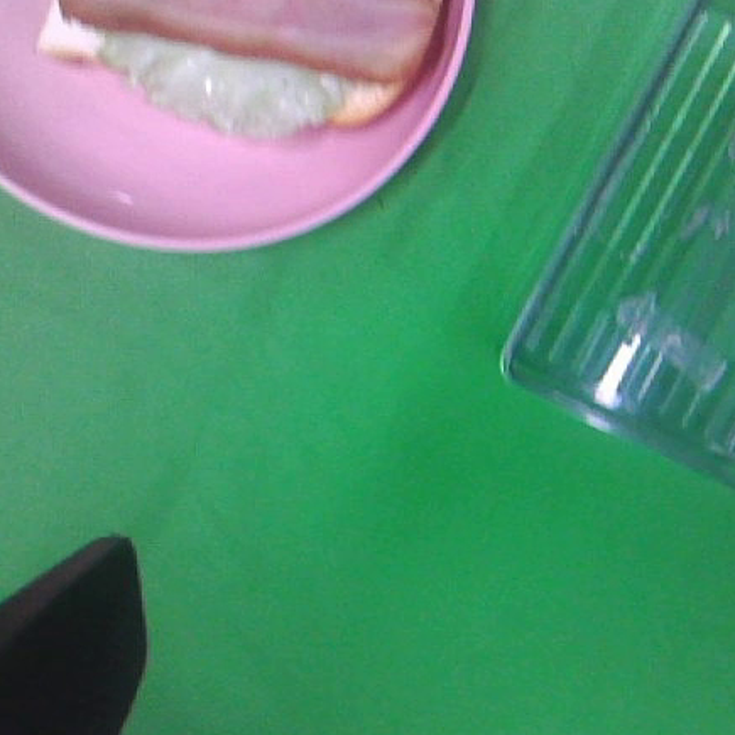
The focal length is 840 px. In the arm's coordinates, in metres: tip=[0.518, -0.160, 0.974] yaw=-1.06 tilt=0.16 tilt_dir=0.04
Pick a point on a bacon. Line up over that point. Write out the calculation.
Bacon: at (355, 38)
Where the gripper would land: (389, 322)
Gap right in the picture ≈ -0.013 m
Gap up in the picture ≈ 0.107 m
Picture right, in the arm's axes = (cos(yaw), sin(yaw)) = (cos(-1.06), sin(-1.06)) = (0.489, -0.872)
Picture up, in the arm's axes = (-sin(yaw), cos(yaw)) = (0.872, 0.489)
Move = gap right × picture right + gap up × picture up = -0.013 × (0.489, -0.872) + 0.107 × (0.872, 0.489) = (0.087, 0.064) m
Goal = tip + move = (0.518, -0.160) + (0.087, 0.064) = (0.605, -0.096) m
Distance to move = √(0.087² + 0.064²) = 0.108 m
Lined up before the move (within 0.02 m)? 0.108 ≥ 0.02, so no
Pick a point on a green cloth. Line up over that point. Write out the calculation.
Green cloth: at (428, 592)
Where the gripper would land: (389, 322)
Gap right in the picture ≈ 0.015 m
Gap up in the picture ≈ -0.118 m
Picture right, in the arm's axes = (cos(yaw), sin(yaw)) = (cos(-1.06), sin(-1.06)) = (0.489, -0.872)
Picture up, in the arm's axes = (-sin(yaw), cos(yaw)) = (0.872, 0.489)
Move = gap right × picture right + gap up × picture up = 0.015 × (0.489, -0.872) + (-0.118) × (0.872, 0.489) = (-0.096, -0.071) m
Goal = tip + move = (0.518, -0.160) + (-0.096, -0.071) = (0.422, -0.231) m
Distance to move = √((-0.096)² + (-0.071)²) = 0.119 m
Lined up before the move (within 0.02 m)? 0.119 ≥ 0.02, so no
